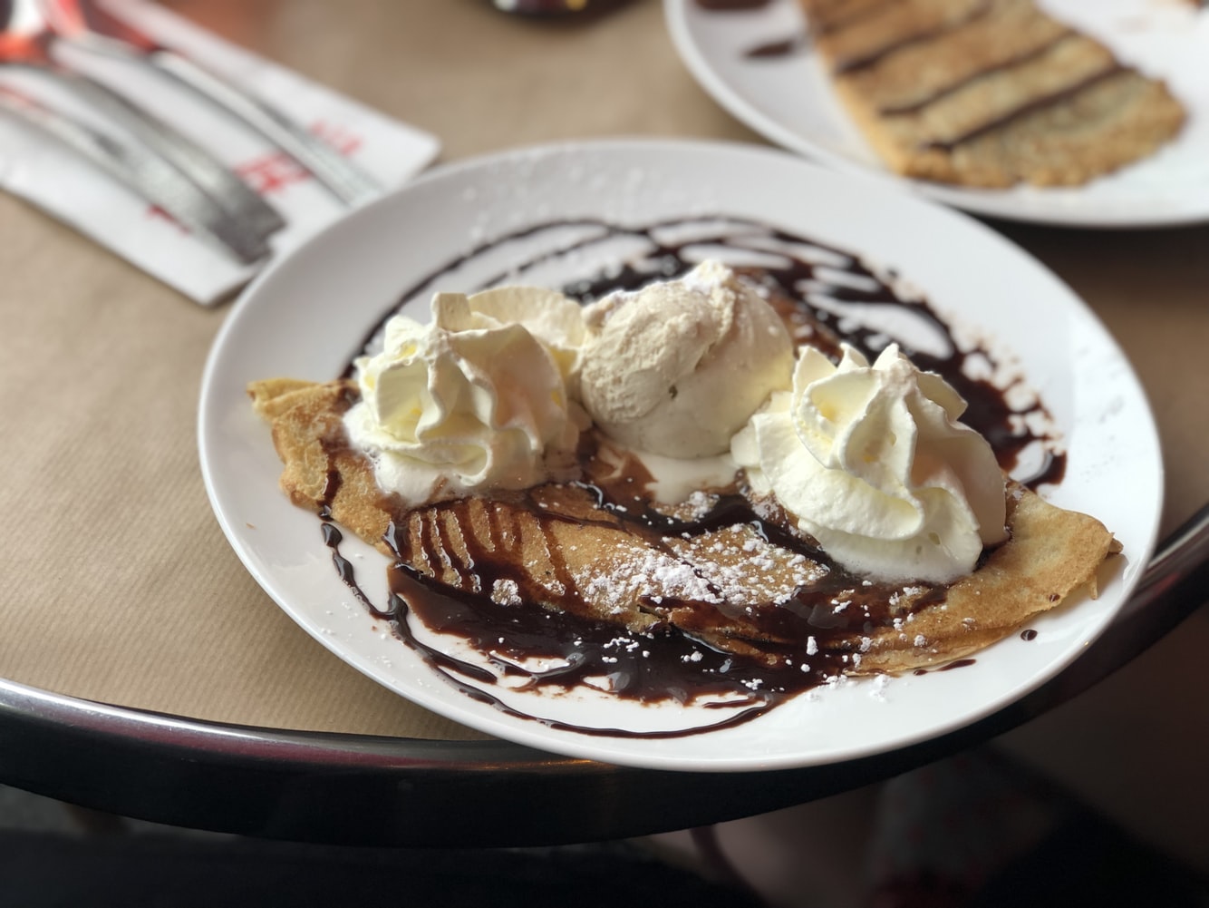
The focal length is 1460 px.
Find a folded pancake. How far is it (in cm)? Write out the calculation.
Location: (679, 554)
Endpoints: (285, 488), (1089, 590)
Apparent span = sqrt((1089 - 285)**2 + (590 - 488)**2) = 810 px
True span ~ 21.0 cm
Depth = focal length * true span / apparent span = 1460 * 21.0 / 810 = 37.9 cm
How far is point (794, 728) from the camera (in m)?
0.339
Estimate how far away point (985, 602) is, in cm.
36.7
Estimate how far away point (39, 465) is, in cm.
40.1
